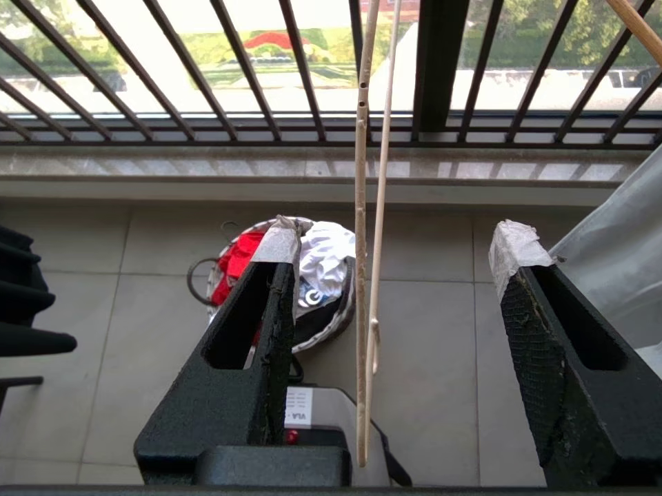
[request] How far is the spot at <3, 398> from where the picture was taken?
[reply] 55.2 inches
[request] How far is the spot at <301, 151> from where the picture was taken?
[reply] 50.8 inches
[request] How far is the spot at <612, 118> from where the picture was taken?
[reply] 44.1 inches
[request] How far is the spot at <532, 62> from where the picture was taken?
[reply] 36.8 inches
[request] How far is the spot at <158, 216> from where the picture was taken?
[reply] 63.1 inches
